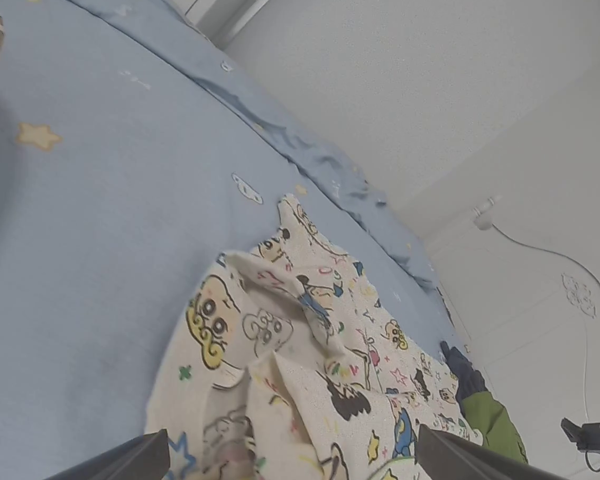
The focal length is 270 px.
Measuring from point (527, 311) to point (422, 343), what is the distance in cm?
81.8

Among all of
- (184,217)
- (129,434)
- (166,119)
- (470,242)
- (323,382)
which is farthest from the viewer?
(470,242)

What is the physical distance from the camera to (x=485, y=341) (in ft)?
3.284

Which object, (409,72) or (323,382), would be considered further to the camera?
(409,72)

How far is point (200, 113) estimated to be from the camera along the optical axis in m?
0.413

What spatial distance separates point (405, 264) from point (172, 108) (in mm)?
791

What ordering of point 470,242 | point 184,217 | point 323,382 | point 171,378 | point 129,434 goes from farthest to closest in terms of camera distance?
point 470,242
point 184,217
point 323,382
point 171,378
point 129,434

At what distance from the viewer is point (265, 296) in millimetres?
208

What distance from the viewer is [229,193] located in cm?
30.7

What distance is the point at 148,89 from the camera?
13.23 inches

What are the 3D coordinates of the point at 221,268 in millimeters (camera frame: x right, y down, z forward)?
(-47, 16, 159)

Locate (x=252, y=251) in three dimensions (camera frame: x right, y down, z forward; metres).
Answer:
(-0.043, 0.010, 0.251)

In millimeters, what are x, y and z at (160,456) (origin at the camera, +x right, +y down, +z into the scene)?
(-49, 72, 68)

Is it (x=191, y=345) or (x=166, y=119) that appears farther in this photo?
(x=166, y=119)

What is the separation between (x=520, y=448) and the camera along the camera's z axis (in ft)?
1.380

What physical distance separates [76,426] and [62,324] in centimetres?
4.8

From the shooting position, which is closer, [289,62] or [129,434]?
[129,434]

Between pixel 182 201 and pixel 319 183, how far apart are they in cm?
45.6

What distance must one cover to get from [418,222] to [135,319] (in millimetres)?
1899

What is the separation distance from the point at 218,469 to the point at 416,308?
0.683m

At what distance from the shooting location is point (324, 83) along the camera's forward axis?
1488 mm

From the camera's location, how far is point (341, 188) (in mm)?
709

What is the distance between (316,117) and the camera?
159.9 centimetres
